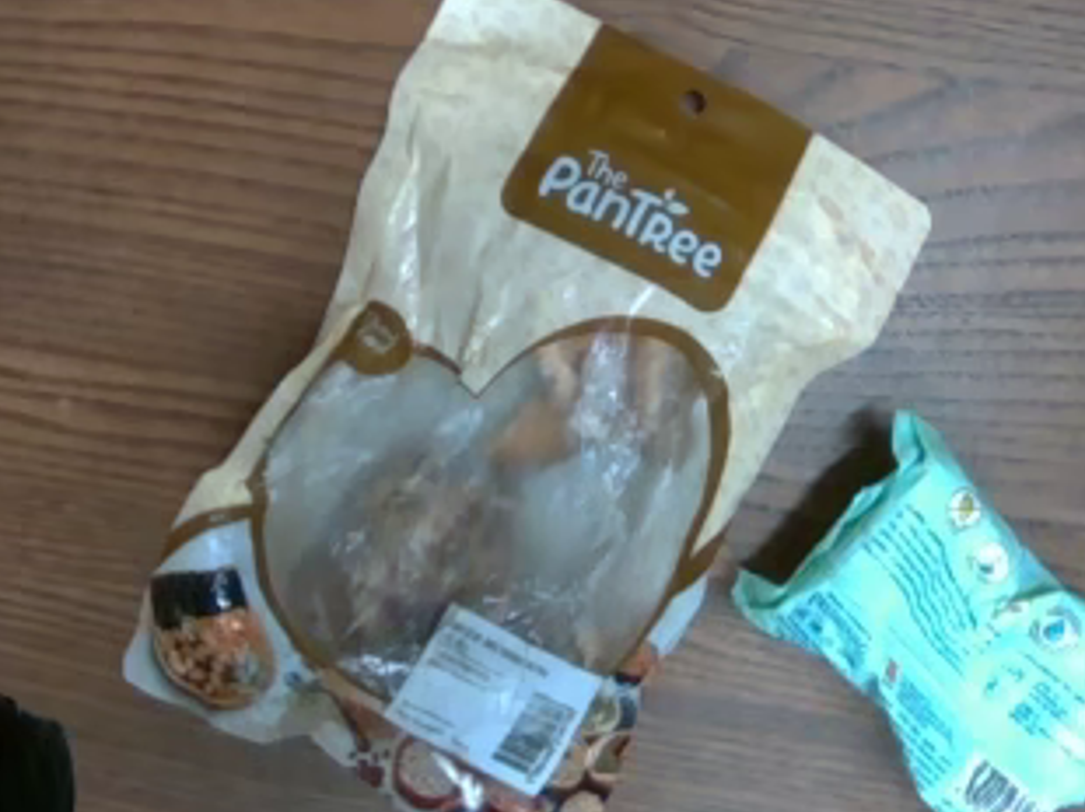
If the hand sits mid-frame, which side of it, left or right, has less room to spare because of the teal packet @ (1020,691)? Right
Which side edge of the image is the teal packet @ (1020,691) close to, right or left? Right
